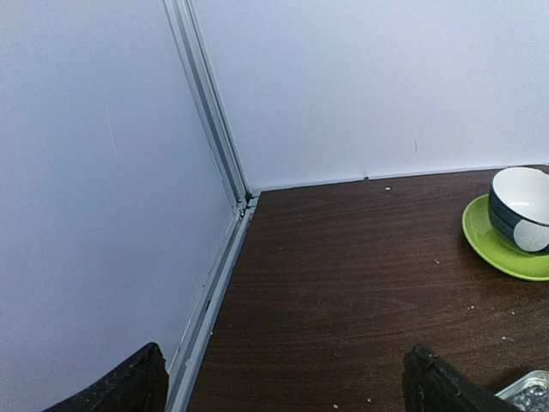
I'd like the distance from the camera to point (334, 181).
Answer:
About 49 centimetres.
is the camera less than 69 centimetres away from point (256, 305)
(Y/N)
Answer:
Y.
I want to know how far point (185, 377) is from point (399, 125).
Answer:
About 45 centimetres.
